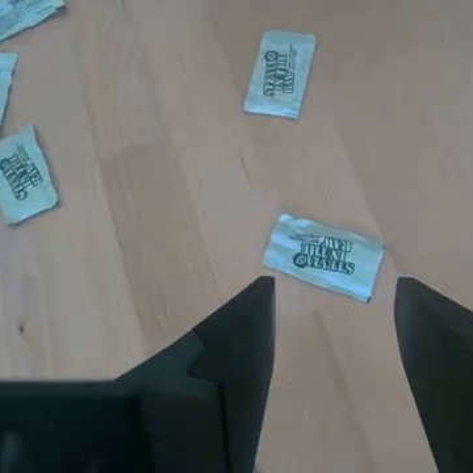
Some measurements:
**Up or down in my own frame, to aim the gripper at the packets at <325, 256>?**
Down

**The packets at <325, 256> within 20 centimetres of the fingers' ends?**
Yes

